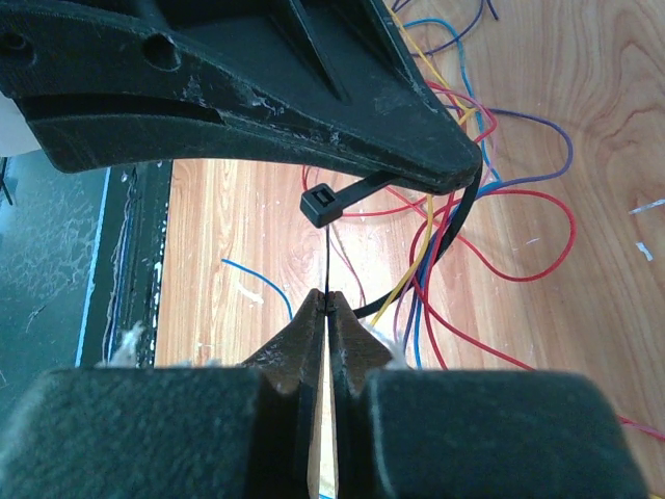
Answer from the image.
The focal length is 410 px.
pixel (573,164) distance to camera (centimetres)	21
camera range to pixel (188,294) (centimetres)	35
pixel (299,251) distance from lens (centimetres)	29
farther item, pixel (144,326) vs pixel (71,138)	pixel (144,326)
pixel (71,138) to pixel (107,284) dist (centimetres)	36
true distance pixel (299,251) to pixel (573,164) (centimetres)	18
